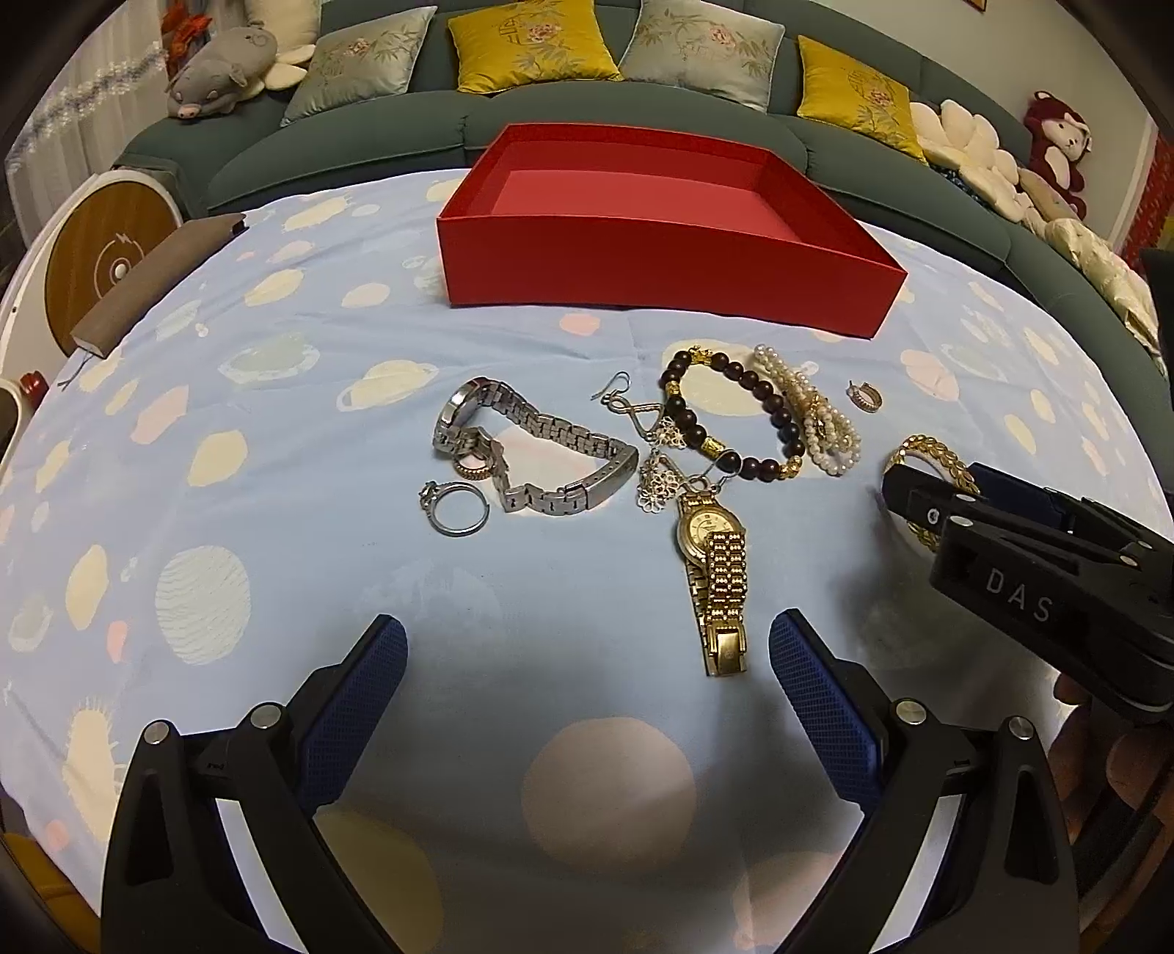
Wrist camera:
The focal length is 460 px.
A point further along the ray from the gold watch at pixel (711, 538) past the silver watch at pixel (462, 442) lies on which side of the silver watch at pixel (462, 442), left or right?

Left.

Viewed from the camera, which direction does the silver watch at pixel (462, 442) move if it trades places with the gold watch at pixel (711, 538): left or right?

Right.

